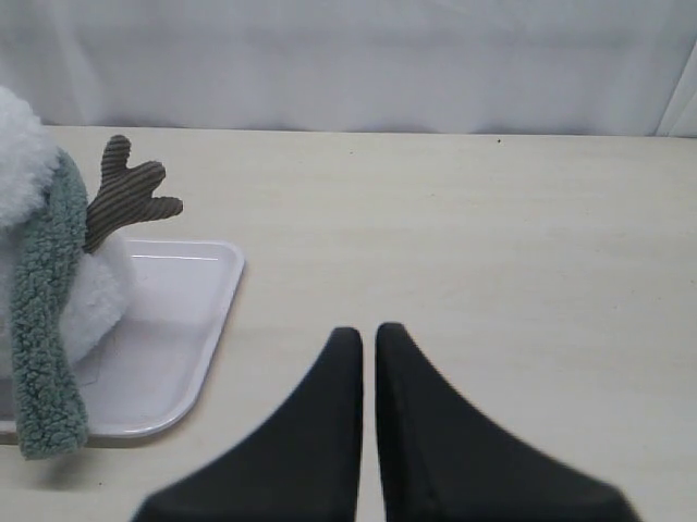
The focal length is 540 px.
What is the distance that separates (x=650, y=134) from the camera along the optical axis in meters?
0.71

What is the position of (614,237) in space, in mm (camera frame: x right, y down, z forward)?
(251, -1, 509)

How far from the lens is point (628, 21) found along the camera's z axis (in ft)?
2.05

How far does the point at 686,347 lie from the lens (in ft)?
1.28

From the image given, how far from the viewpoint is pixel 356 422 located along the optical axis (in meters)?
0.09

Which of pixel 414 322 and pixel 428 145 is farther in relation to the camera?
pixel 428 145

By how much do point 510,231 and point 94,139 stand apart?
526 millimetres

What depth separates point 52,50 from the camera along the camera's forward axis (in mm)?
679

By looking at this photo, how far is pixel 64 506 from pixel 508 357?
11.17 inches

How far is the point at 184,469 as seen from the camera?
11.98 inches

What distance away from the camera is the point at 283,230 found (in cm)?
51.5

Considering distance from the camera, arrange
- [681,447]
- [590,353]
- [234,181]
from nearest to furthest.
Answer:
[681,447], [590,353], [234,181]

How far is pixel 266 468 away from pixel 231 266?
1.344 ft

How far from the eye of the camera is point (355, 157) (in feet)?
2.15

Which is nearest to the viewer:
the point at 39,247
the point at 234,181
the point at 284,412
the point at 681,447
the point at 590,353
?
the point at 284,412

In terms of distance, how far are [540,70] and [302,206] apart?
13.79 inches

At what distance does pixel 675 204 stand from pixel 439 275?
28.9cm

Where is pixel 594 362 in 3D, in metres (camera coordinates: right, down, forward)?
(0.171, 0.086, 0.375)

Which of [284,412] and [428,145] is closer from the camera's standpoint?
[284,412]

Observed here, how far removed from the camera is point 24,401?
259 millimetres

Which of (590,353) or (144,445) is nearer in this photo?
(144,445)

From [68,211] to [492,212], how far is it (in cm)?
39.6

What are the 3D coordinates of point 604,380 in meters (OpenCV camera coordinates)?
(0.172, 0.095, 0.362)
